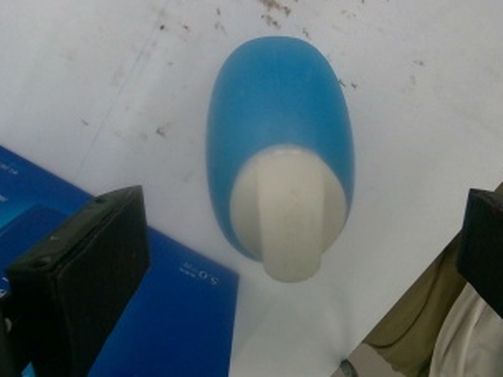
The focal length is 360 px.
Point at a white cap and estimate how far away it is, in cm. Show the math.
Position in the image: (287, 199)
Edges: (245, 167), (327, 249)
Apparent size = sqrt((327 - 245)**2 + (249 - 167)**2) = 116 px
Physical size ~ 3.2 cm
Depth = focal length * physical size / apparent size = 360 * 3.2 / 116 = 9.9 cm
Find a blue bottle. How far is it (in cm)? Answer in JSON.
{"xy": [280, 149], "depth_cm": 10.2}
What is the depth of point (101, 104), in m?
0.28
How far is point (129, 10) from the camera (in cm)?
25.7
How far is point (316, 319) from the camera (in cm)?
33.8
